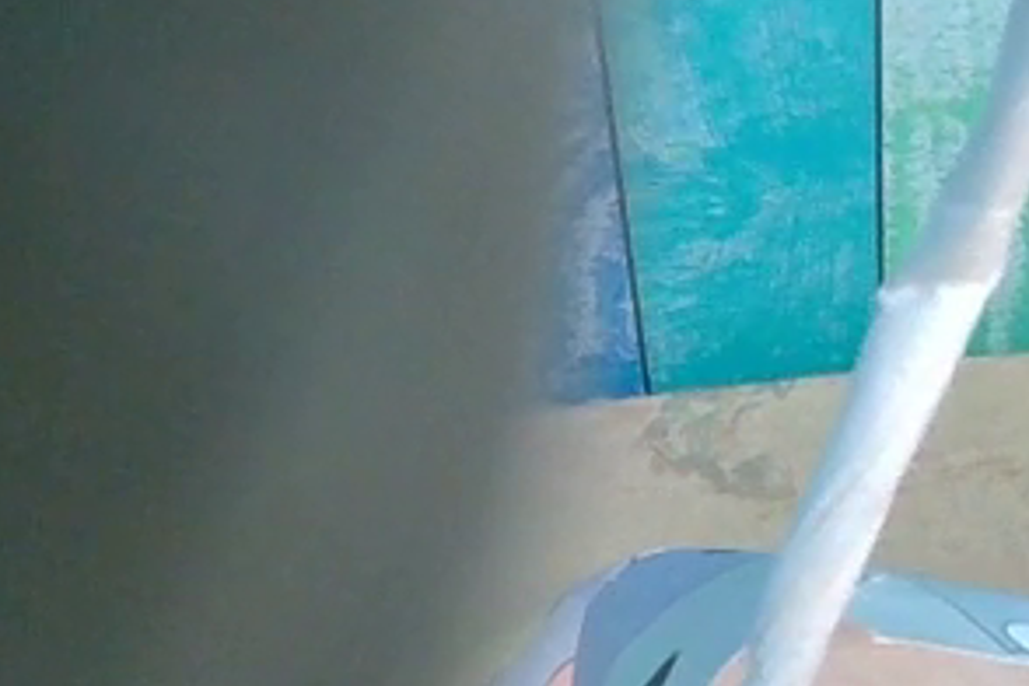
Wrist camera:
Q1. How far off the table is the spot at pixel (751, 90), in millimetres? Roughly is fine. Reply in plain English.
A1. Relative to the table, the height of the spot at pixel (751, 90) is 111 mm.

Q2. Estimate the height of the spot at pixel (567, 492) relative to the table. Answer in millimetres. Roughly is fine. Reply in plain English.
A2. Relative to the table, the height of the spot at pixel (567, 492) is 0 mm.

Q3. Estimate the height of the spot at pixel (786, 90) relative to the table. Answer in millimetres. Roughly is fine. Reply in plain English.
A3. The spot at pixel (786, 90) is 110 mm above the table.

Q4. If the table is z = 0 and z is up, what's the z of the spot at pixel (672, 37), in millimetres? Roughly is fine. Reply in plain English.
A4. The spot at pixel (672, 37) is 134 mm above the table.

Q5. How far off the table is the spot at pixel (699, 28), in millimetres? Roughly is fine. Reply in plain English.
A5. Measured up from the table, the spot at pixel (699, 28) is at 136 mm.

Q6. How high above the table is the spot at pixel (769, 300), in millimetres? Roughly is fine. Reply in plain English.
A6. Measured up from the table, the spot at pixel (769, 300) is at 24 mm.

